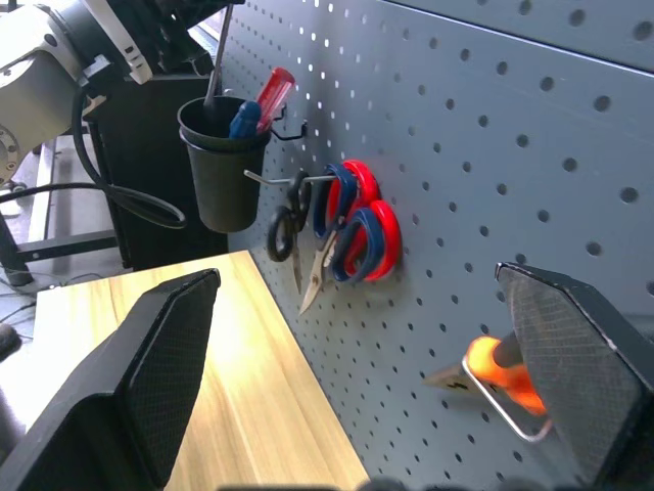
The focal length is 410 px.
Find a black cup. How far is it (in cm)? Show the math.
Position in the image: (226, 194)
Opposite edges: (216, 97), (248, 227)
Apparent size = √((248 - 216)² + (227 - 97)²) = 134 px
Actual size ≈ 12.8 cm
Depth = focal length × actual size / apparent size = 410 × 12.8 / 134 = 39.2 cm
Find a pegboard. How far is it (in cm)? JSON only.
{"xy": [505, 143], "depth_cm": 17.8}
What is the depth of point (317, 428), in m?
0.421
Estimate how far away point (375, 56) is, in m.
0.250
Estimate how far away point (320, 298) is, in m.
0.409
